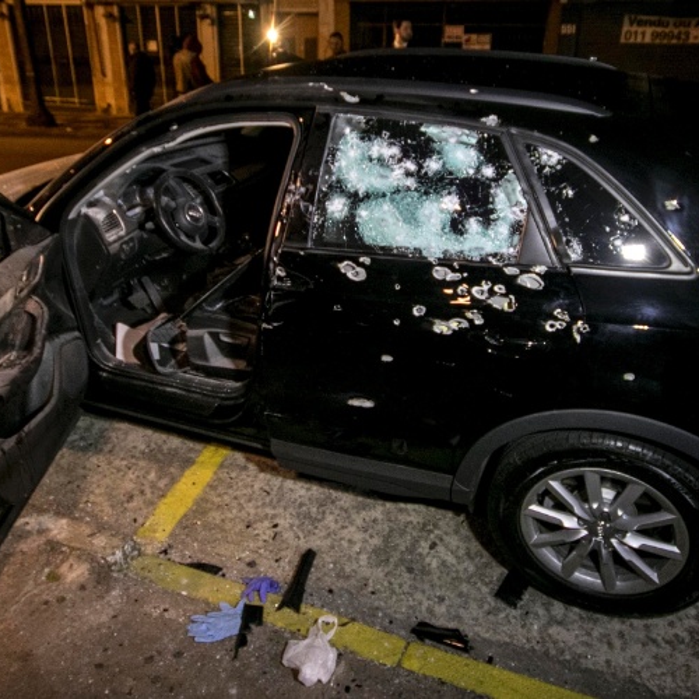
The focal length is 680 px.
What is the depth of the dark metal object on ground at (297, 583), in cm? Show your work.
Endpoints: (307, 548), (289, 609)
Actual size ≈ 24.0 cm
Size in pixels = √((307 − 289)² + (609 − 548)²) = 64 px
Depth = focal length × actual size ÷ size in pixels = 680 × 24.0 ÷ 64 = 255.0 cm
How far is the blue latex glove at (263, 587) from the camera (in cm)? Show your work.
Endpoints: (242, 591), (280, 591)
Actual size ≈ 14.6 cm
Size in pixels = 280 − 242 = 38 px
Depth = focal length × actual size ÷ size in pixels = 680 × 14.6 ÷ 38 = 261.3 cm
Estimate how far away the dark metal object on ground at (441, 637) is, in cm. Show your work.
Endpoints: (410, 629), (472, 647)
Actual size ≈ 22.4 cm
Size in pixels = √((472 − 410)² + (647 − 629)²) = 65 px
Depth = focal length × actual size ÷ size in pixels = 680 × 22.4 ÷ 65 = 234.3 cm
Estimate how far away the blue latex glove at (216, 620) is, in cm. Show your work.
Endpoints: (187, 632), (243, 612)
Actual size ≈ 21.0 cm
Size in pixels = √((243 − 187)² + (632 − 612)²) = 59 px
Depth = focal length × actual size ÷ size in pixels = 680 × 21.0 ÷ 59 = 242.0 cm
